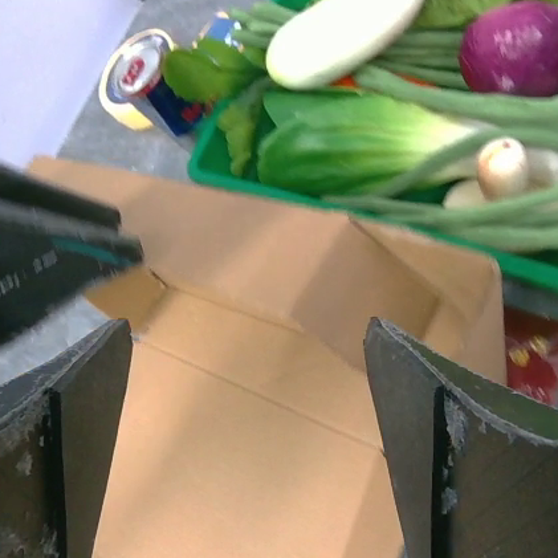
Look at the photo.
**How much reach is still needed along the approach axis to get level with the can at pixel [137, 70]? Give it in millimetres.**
311 millimetres

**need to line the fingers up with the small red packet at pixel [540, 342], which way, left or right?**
right

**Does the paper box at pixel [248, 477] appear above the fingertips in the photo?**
nope

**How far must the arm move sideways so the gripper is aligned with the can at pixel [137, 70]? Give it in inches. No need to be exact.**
left: 3 inches

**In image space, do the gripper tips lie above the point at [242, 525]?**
yep

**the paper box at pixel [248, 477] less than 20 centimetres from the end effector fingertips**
nope

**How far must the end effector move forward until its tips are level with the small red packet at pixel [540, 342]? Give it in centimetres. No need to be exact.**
9 centimetres

